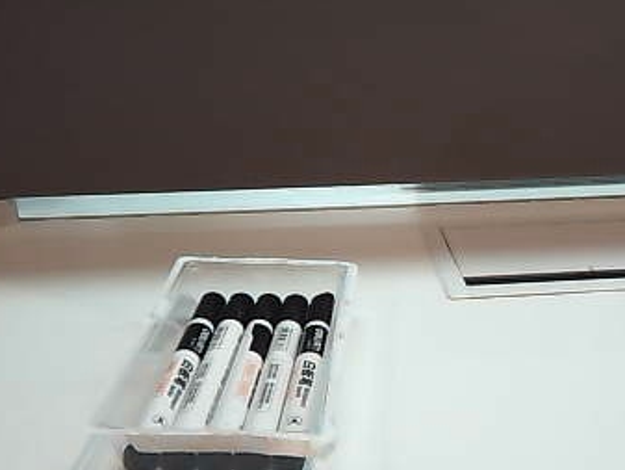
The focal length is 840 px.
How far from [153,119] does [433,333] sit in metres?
0.254

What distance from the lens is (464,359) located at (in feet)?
1.443

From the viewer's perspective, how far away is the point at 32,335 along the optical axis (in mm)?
481

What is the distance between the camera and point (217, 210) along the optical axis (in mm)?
641

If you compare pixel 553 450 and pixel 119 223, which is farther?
pixel 119 223

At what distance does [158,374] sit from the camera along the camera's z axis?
406 mm

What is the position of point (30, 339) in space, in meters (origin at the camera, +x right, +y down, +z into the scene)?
(-0.155, 0.058, 0.477)

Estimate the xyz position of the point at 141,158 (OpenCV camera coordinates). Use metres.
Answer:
(-0.119, -0.053, 0.605)

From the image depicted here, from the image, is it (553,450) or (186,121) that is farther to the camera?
(186,121)

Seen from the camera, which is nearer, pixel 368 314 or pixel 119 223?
pixel 368 314

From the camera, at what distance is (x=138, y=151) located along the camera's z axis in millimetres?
603

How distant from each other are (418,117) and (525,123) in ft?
0.260

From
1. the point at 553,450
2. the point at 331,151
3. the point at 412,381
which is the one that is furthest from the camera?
the point at 331,151

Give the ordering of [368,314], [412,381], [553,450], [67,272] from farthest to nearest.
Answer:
[67,272] > [368,314] > [412,381] > [553,450]

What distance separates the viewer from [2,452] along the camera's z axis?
1.263 feet

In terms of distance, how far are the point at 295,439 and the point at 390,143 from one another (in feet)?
1.045

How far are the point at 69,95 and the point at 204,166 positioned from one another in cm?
9.9

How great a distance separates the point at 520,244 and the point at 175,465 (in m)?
0.312

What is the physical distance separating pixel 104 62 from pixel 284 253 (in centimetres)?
17.1

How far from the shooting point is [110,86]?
0.580 meters

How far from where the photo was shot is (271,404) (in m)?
0.379

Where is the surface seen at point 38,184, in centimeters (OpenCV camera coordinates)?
(-19.2, -3.5, 61.3)

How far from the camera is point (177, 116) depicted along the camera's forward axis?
1.938ft
